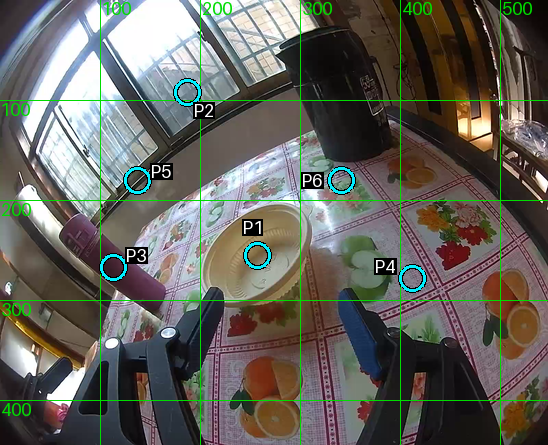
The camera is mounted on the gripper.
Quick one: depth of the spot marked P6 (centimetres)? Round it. 33 centimeters
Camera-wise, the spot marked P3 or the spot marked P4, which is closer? The spot marked P4
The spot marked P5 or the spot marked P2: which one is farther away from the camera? The spot marked P5
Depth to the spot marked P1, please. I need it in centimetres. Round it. 30 centimeters
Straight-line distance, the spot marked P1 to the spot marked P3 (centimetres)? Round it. 24 centimeters
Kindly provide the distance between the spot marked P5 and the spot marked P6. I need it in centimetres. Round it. 150 centimeters
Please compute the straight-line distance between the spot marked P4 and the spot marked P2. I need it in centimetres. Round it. 152 centimeters
